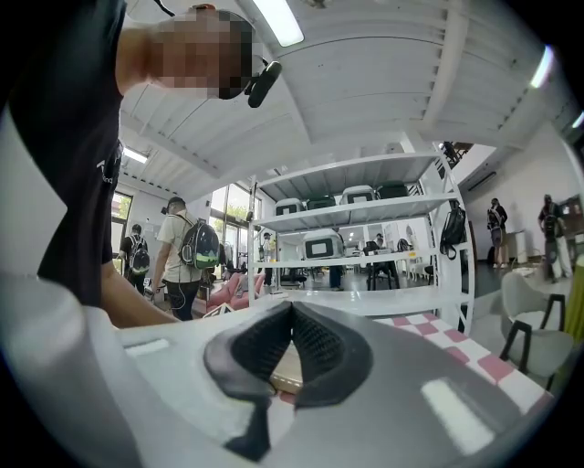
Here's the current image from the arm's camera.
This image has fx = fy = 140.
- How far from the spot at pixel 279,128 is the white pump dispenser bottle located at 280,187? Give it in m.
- no white pump dispenser bottle in this image
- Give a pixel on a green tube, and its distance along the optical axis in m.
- no green tube in view
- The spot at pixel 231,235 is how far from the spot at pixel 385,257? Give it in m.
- 6.41 metres
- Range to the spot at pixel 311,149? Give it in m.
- 2.14 metres
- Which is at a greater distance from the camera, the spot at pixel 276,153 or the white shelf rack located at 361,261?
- the spot at pixel 276,153
